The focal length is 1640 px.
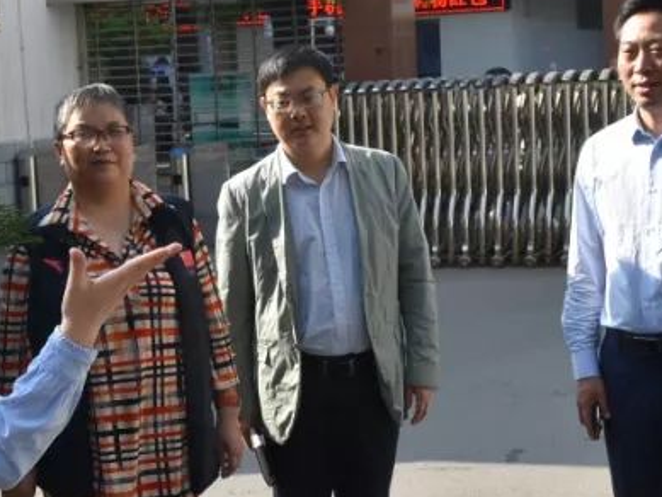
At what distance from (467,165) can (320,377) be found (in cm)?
951

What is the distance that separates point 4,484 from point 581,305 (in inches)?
87.7

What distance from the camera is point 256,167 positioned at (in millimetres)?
4612

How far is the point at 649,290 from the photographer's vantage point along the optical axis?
4055 millimetres

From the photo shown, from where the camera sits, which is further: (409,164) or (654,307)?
(409,164)

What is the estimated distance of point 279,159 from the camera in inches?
178

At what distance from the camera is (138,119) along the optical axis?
60.1ft

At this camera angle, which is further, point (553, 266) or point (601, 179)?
point (553, 266)

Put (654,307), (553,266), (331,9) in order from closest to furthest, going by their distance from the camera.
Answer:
1. (654,307)
2. (553,266)
3. (331,9)

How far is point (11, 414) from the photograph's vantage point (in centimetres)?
230

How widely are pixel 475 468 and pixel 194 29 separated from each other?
12.5 metres

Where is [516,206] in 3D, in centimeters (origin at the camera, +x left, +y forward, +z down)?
(-153, 1363, -35)

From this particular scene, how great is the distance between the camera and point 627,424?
4160 mm

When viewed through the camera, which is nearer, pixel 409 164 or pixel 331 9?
pixel 409 164

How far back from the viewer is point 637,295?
4094 mm

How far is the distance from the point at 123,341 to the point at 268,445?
81cm

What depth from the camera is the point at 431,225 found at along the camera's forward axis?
13.8 metres

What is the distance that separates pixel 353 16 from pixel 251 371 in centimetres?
1077

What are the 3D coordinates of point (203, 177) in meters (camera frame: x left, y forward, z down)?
(1.31, 16.74, -0.72)

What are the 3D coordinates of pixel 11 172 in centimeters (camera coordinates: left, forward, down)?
(335, 1704, -79)

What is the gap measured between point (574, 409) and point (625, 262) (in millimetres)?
4216

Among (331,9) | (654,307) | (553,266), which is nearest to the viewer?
(654,307)

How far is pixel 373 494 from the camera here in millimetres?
4426
